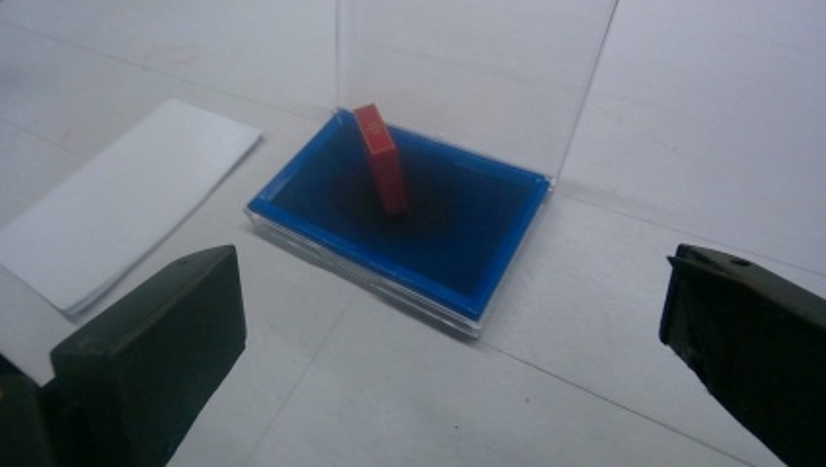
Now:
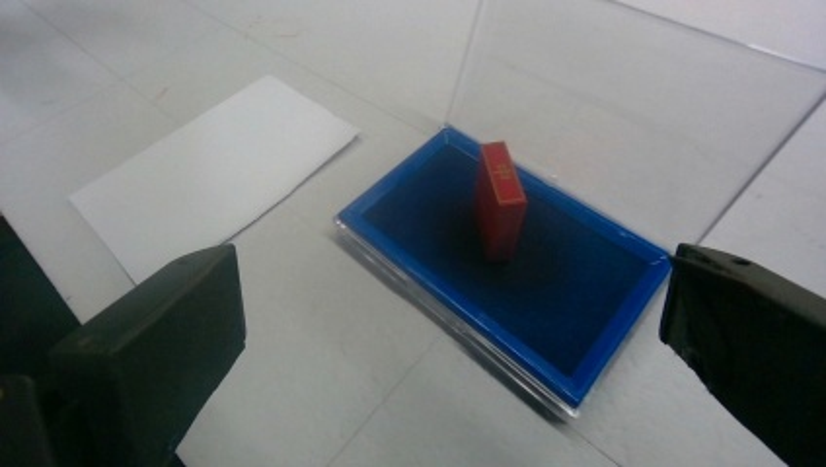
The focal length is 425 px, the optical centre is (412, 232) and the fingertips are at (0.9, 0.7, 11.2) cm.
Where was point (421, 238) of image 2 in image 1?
[328, 210]
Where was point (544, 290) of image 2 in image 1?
[440, 230]
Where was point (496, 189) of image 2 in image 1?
[369, 143]
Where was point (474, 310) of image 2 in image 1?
[385, 262]
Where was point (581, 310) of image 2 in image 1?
[473, 239]
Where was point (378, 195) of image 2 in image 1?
[284, 181]
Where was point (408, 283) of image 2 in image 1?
[322, 252]
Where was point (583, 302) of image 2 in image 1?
[474, 232]
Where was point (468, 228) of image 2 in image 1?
[370, 193]
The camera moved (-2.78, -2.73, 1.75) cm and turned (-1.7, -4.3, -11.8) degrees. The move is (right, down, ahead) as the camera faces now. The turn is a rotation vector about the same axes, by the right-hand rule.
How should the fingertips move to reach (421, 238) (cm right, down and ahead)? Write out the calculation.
Match in image 1: (328, 210)
Lens distortion: small
With the camera's turn undone = (328, 210) rotated by (1.7, 4.3, 11.8) degrees = (368, 184)
Parallax in y = 184 − 238 = -54 px
Pixels from centre = 184 − 232 = -48 px
Depth = (focal length × move down − pixels from centre × move ahead) ÷ parallax = (425 × (-2.73) − (-48) × 1.75) ÷ (-54) = (-1160.25 − (-84)) ÷ (-54) = -1076.25 ÷ (-54) = 19.9 cm
Right of the camera = (x − centre x) × depth ÷ focal length = (421 − 412) × 19.9 ÷ 425 = 0.4 cm
Down from the camera = (y − centre y) × depth ÷ focal length = (238 − 232) × 19.9 ÷ 425 = 0.3 cm
Offset = (right, down, depth) − fingertips = (0.4, 0.3, 19.9) − (0.9, 0.7, 11.2) = (-0.5, -0.4, 8.7) cm
Would the fingertips close on that exact spot? no
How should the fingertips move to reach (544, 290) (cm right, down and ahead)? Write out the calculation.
Match in image 1: (440, 230)
Lens distortion: small
With the camera's turn undone = (440, 230) rotated by (1.7, 4.3, 11.8) degrees = (473, 227)
Parallax in x = 473 − 544 = -71 px
Pixels from centre = 473 − 412 = 61 px
Depth = (focal length × move right − pixels from centre × move ahead) ÷ parallax = (425 × (-2.78) − 61 × 1.75) ÷ (-71) = (-1181.5 − 106.75) ÷ (-71) = -1288.25 ÷ (-71) = 18.1 cm
Right of the camera = (x − centre x) × depth ÷ focal length = (544 − 412) × 18.1 ÷ 425 = 5.6 cm
Down from the camera = (y − centre y) × depth ÷ focal length = (290 − 232) × 18.1 ÷ 425 = 2.5 cm
Offset = (right, down, depth) − fingertips = (5.6, 2.5, 18.1) − (0.9, 0.7, 11.2) = (4.7, 1.8, 6.9) cm
Would the fingertips close on that exact spot? no
